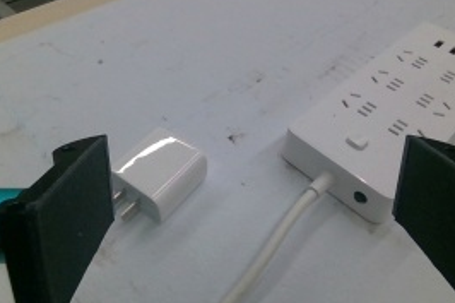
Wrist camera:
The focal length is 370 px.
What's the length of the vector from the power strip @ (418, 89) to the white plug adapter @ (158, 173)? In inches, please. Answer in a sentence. From the power strip @ (418, 89) to the white plug adapter @ (158, 173) it is 8.3 inches.
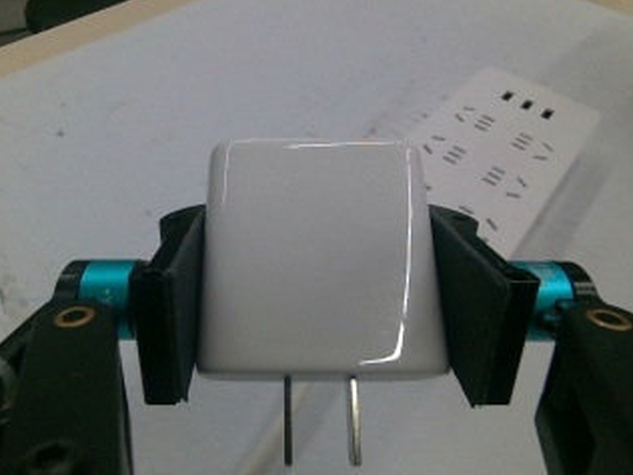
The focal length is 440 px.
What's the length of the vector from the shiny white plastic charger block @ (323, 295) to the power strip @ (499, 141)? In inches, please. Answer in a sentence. From the shiny white plastic charger block @ (323, 295) to the power strip @ (499, 141) it is 9.0 inches.
